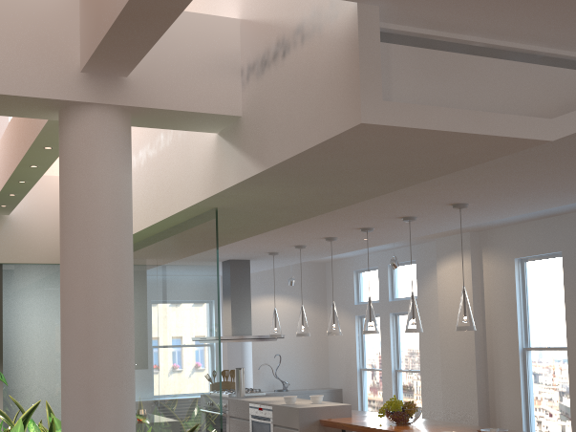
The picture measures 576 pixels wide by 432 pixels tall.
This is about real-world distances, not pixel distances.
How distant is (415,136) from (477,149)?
1.30 feet

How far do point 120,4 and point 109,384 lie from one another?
159 centimetres

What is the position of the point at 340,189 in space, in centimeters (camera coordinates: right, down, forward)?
(27, -13, 436)

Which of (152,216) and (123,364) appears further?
(152,216)

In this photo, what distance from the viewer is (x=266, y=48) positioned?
12.6ft

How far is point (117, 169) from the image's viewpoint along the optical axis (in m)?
3.82

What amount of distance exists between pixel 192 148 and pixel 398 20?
1.79m

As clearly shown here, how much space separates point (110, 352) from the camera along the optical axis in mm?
3671

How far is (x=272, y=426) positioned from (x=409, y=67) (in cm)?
618

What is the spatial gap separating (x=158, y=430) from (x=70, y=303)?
2289 mm

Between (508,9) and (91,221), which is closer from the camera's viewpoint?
(508,9)

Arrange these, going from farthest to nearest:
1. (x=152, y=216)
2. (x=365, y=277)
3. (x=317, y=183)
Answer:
(x=365, y=277) → (x=152, y=216) → (x=317, y=183)

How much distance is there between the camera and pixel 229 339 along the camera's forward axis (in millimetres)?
10086

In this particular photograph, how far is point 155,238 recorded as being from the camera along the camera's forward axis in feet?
19.4

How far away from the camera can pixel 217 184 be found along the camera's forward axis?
4369 millimetres

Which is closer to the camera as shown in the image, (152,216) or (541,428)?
(152,216)

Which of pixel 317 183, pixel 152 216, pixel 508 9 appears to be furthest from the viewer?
pixel 152 216

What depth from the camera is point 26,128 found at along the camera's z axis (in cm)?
529

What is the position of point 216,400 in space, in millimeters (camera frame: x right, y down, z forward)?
(-403, 1039, 4706)

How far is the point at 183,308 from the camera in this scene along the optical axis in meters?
5.28

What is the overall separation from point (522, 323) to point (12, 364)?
537cm

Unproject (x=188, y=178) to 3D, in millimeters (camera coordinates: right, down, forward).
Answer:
(-559, -210, 4795)

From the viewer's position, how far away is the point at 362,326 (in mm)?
12563
